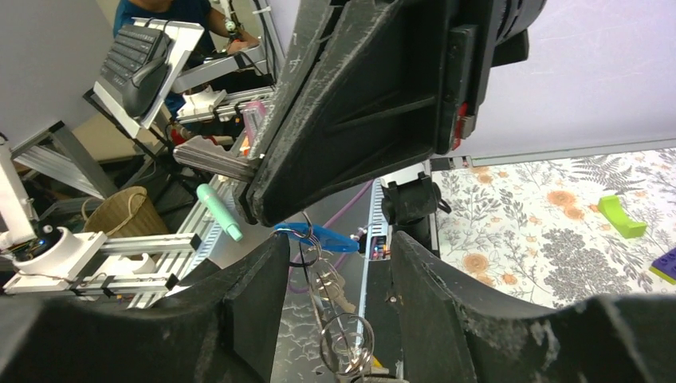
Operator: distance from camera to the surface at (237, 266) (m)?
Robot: Depth: 0.101 m.
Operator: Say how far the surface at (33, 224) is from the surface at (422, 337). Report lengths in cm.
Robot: 90.0 cm
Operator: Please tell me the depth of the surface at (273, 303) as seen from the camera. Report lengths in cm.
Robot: It's about 11.6 cm away.
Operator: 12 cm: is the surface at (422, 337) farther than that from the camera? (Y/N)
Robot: N
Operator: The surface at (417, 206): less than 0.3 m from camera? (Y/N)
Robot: N
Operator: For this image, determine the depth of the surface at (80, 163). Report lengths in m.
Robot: 1.979 m.
